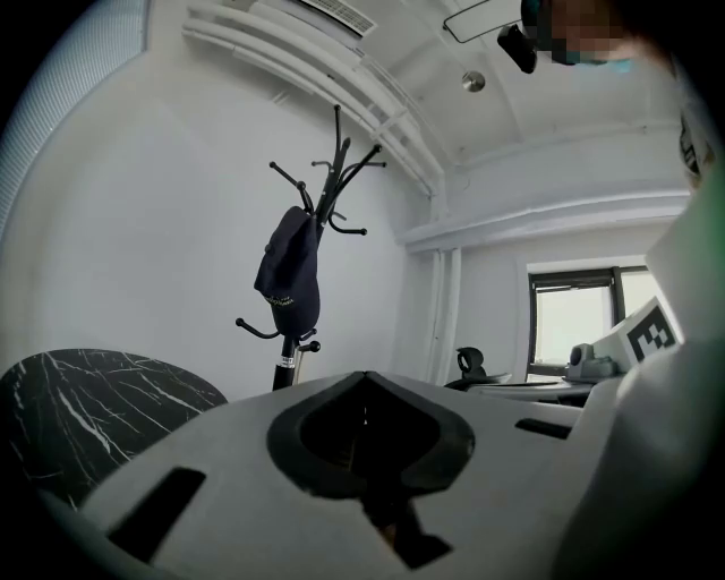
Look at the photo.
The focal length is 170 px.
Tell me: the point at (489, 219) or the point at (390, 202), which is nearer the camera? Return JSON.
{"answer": "point at (489, 219)"}
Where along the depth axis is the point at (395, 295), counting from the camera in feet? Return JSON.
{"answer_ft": 5.4}
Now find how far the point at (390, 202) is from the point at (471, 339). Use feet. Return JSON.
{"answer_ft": 5.0}
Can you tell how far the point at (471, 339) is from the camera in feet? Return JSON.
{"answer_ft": 4.3}
